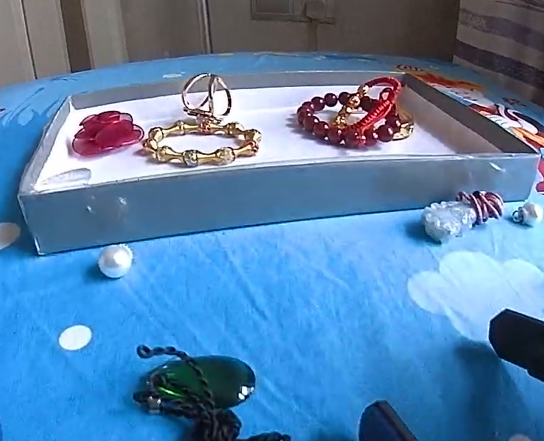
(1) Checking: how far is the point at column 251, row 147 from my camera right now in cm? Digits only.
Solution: 26.5
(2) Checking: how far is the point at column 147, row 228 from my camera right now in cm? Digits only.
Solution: 19.2
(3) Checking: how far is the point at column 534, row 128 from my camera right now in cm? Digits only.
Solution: 39.7
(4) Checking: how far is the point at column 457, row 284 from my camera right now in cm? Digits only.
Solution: 17.9
